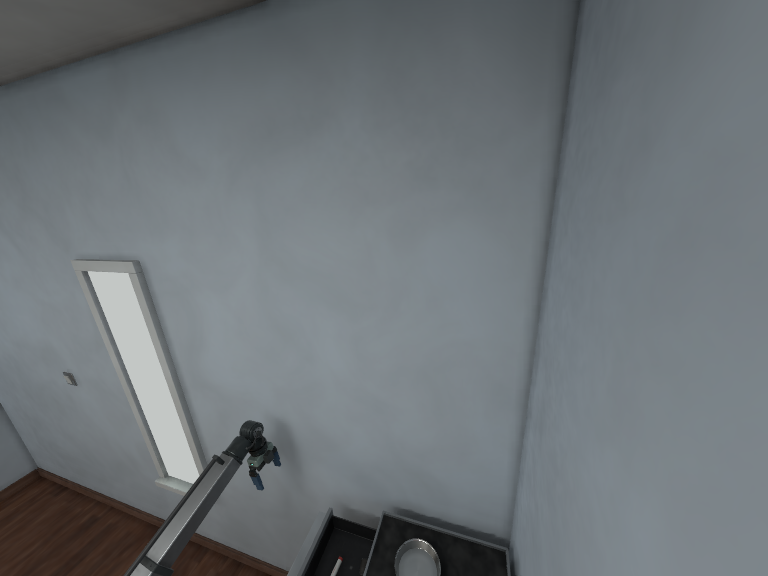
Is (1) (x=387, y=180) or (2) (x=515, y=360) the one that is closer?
(1) (x=387, y=180)

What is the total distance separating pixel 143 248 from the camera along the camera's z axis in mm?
1167

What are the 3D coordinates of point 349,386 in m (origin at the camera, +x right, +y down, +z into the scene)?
(-0.130, 0.371, 1.062)

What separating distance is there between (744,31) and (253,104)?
96.4cm

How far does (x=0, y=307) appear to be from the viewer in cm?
172.0

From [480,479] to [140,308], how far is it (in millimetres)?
1565

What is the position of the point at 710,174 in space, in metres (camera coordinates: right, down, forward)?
(0.257, -0.089, 0.222)

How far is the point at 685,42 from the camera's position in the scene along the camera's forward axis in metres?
0.257

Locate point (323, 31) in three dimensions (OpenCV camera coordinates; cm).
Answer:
(-15.3, -64.7, 71.2)

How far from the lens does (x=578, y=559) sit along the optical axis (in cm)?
43.6

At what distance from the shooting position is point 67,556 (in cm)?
186.8

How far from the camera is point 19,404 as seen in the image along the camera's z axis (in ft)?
6.967

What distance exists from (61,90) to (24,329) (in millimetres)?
1559

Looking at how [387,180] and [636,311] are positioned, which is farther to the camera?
[387,180]

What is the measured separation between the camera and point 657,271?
281 mm

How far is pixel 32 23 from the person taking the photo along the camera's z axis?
30.13 inches

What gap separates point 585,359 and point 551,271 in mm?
283

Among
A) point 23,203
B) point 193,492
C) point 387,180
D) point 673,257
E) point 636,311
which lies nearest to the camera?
point 673,257

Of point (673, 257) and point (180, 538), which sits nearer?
point (673, 257)

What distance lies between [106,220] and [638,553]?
1769 millimetres

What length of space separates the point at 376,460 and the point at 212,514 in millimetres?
1368

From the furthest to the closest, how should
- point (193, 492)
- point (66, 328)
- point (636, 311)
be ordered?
point (66, 328) > point (193, 492) > point (636, 311)

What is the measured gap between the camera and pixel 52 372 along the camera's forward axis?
178.4 centimetres
